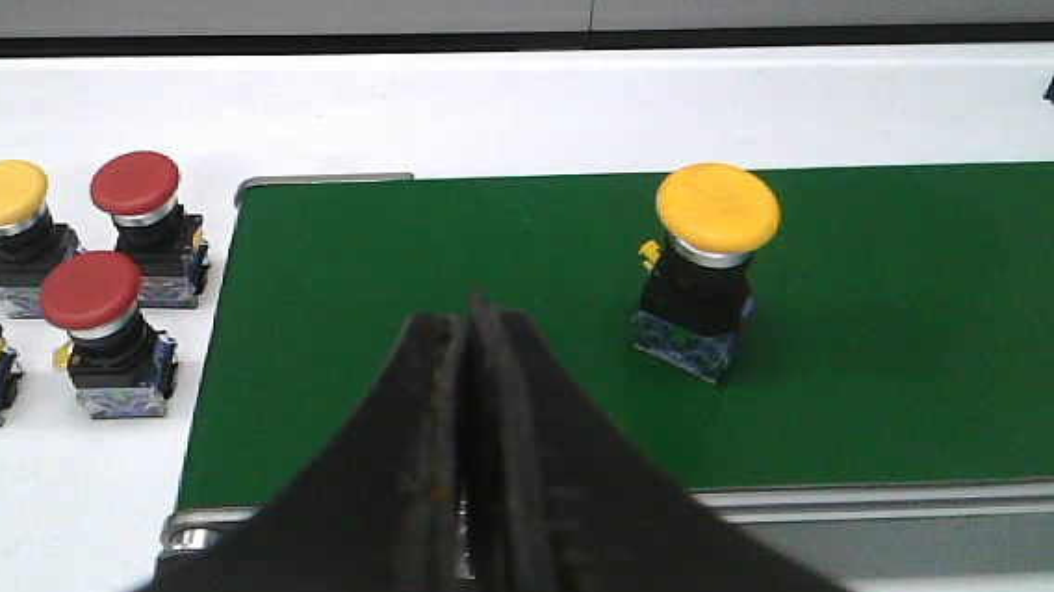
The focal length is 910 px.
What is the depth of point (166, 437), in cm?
39.1
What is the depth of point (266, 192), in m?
0.399
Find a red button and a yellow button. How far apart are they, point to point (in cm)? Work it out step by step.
Red button: at (91, 288), depth: about 35.5 cm
Yellow button: at (713, 205), depth: about 29.8 cm
Difference across the image: about 22.8 cm
Depth difference = 35.5 - 29.8 = 5.7 cm
Straight-line distance = sqrt(difference across the image^2 + depth difference^2) = sqrt(22.8^2 + 5.7^2) = 23.5 cm
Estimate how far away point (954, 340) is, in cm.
33.6
